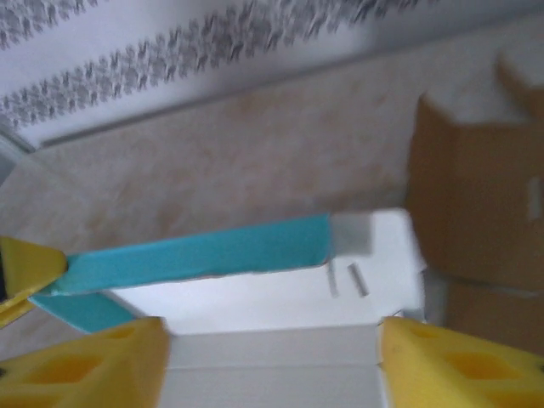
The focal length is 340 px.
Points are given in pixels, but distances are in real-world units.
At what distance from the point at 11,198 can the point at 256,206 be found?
1.757ft

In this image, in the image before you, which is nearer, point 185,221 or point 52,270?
point 52,270

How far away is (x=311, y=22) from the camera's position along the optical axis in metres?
0.420

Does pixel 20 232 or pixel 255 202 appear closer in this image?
pixel 255 202

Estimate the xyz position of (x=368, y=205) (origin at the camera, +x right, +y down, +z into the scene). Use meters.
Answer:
(0.086, -0.002, 0.300)

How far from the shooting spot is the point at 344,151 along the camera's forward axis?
348 millimetres

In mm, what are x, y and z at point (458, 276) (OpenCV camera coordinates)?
(132, 49, 234)

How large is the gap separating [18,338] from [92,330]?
233 mm

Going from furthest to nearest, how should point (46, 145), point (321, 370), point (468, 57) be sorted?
point (46, 145) → point (468, 57) → point (321, 370)

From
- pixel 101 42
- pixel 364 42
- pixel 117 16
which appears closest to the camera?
pixel 364 42

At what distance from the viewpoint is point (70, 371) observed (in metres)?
0.072

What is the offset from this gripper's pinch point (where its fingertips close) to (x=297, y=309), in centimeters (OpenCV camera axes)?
(1.8, 3.7, 14.4)

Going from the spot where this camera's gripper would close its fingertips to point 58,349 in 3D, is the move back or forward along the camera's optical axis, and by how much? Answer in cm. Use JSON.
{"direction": "back", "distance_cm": 2.2}

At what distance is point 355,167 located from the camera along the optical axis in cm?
33.0

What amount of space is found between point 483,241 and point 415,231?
0.191 ft

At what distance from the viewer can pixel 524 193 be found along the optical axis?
25.0 centimetres

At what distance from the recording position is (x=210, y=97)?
537mm

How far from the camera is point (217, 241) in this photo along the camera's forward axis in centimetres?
16.9

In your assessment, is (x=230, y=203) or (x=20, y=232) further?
(x=20, y=232)

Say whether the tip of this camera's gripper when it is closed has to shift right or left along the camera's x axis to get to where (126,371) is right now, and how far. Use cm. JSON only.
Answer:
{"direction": "left", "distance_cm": 3.1}

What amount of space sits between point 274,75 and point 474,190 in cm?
32.9

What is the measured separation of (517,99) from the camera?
0.298 meters

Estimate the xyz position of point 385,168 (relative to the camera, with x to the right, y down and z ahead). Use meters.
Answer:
(0.107, -0.037, 0.315)

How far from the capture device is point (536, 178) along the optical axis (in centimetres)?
25.3

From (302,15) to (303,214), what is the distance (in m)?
0.264

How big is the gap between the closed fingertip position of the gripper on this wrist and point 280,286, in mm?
122

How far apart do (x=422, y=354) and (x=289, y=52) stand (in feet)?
1.507
